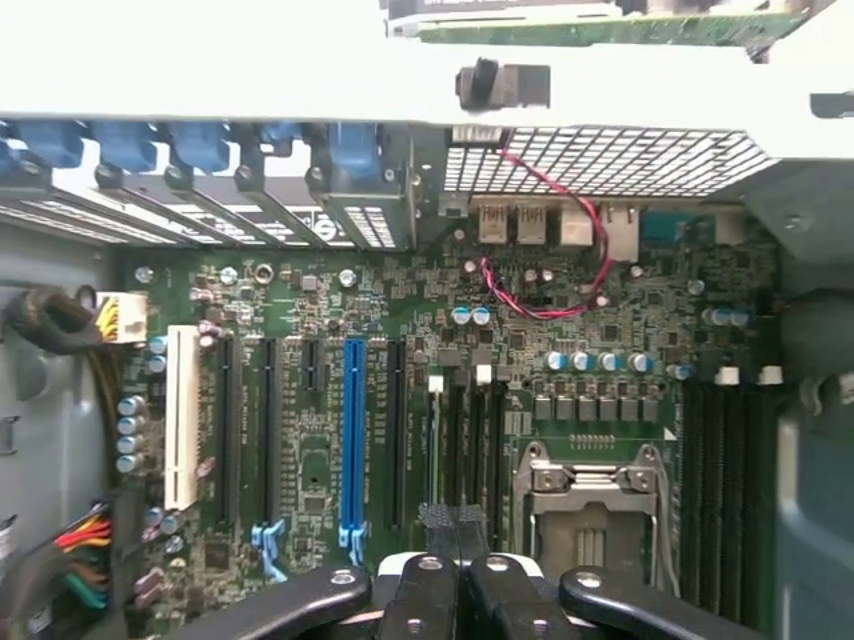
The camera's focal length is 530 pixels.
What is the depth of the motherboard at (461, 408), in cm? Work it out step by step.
Actual size: about 27.6 cm
Opposite edges: (123, 436), (686, 390)
Size in the image = sqrt((686 - 123)^2 + (436 - 390)^2) = 565 px
Distance from the camera = focal length * actual size / size in the image = 530 * 27.6 / 565 = 25.9 cm
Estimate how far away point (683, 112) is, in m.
0.107
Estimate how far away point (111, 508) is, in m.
0.234
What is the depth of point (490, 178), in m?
0.200
